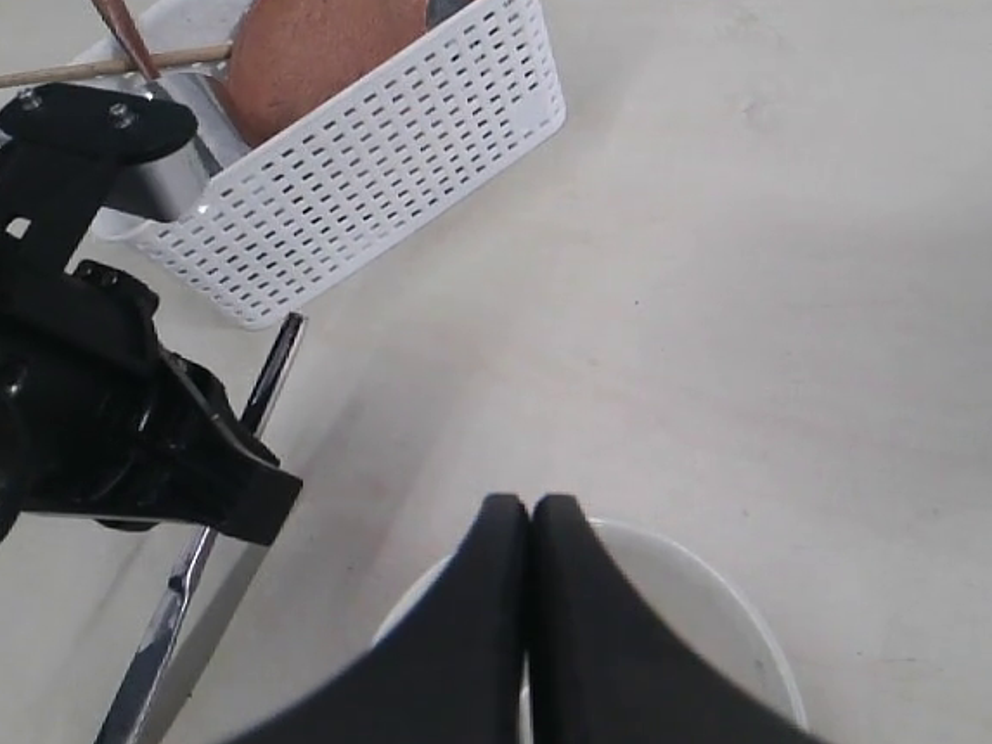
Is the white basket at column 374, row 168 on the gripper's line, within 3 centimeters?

Nope.

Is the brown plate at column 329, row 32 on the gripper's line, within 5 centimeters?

Nope.

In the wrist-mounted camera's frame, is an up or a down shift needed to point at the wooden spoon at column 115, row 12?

Up.

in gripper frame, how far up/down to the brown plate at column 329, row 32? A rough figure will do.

Up by 7 centimeters.

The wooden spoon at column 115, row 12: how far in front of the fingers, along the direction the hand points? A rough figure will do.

30 centimeters.

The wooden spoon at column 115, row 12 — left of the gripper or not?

Yep.

